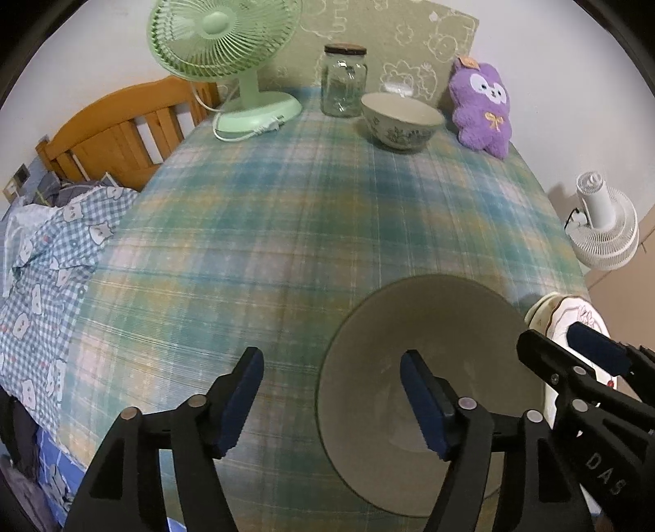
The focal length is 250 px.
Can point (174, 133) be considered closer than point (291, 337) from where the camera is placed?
No

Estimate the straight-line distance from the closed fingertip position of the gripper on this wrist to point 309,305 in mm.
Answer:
84

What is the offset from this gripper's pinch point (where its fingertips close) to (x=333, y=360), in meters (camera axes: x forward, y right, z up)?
(-0.016, 0.002, 0.000)

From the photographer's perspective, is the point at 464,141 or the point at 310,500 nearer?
the point at 310,500

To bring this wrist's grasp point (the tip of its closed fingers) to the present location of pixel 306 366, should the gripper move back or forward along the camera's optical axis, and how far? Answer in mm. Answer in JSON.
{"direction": "forward", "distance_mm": 57}

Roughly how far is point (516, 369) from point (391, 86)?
1.451 feet

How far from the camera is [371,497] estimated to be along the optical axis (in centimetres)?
8.3

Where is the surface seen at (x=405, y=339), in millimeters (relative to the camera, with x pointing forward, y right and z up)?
(133, 41, -30)

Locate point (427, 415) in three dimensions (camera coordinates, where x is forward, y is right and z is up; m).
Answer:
(0.076, 0.034, -0.046)

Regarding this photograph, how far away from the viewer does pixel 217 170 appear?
0.294 m

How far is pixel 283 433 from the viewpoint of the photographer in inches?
6.36

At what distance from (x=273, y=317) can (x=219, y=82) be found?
0.578 m

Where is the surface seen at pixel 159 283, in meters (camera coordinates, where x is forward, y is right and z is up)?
(0.212, -0.173, 0.002)

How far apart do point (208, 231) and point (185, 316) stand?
9.7 centimetres

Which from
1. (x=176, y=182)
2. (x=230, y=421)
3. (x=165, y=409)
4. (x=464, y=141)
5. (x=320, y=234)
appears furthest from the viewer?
(x=464, y=141)

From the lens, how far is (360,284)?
0.729 ft

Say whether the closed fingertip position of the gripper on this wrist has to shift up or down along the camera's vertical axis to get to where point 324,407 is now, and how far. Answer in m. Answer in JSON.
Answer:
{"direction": "down", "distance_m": 0.022}

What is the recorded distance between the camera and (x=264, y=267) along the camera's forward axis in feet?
0.740

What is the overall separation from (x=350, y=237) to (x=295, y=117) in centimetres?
29.3

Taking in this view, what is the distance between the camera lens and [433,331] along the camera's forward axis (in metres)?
0.132

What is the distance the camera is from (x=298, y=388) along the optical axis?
0.586 feet

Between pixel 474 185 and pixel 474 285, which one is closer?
pixel 474 285

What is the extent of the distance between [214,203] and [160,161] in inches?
22.95

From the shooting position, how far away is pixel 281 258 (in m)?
0.231

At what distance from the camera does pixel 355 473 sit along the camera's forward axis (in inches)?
3.69

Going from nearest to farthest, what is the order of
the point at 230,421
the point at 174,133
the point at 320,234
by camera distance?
the point at 230,421 → the point at 320,234 → the point at 174,133

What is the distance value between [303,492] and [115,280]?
0.938ft
